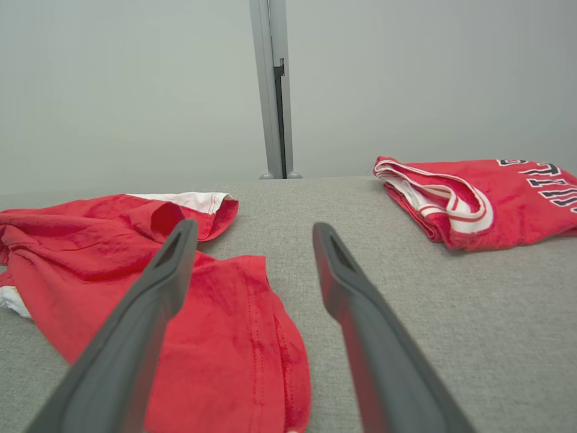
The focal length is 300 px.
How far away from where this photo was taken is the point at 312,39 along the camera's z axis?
0.593m

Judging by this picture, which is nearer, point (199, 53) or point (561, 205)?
point (561, 205)

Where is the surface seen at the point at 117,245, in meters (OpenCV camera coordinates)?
(-0.147, 0.025, 0.239)

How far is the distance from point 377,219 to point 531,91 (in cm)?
54.2

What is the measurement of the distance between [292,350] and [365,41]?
606 mm

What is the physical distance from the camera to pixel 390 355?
0.219ft

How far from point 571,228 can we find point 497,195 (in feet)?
0.227

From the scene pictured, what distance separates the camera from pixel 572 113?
2.072 feet

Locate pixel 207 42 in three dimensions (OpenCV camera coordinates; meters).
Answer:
(-0.172, -0.372, 0.604)

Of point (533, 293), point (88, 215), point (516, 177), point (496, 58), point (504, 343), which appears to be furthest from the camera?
point (496, 58)

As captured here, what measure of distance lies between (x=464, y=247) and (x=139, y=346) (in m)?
0.282

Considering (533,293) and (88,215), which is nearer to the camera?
(533,293)

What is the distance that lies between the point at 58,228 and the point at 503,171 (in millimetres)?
489

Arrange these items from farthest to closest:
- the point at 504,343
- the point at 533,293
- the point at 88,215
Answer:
the point at 88,215 → the point at 533,293 → the point at 504,343

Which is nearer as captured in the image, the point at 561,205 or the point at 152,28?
the point at 561,205

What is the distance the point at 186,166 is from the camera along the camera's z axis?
763 mm

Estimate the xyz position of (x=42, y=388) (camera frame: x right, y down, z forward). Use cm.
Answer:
(-17.1, 12.1, 18.5)

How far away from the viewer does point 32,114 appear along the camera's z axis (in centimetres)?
71.5

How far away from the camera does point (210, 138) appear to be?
0.716 m

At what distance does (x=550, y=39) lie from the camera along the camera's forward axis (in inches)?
22.36

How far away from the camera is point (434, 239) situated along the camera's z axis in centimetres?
29.6

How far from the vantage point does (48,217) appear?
258mm

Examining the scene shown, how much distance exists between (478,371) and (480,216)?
0.137 metres
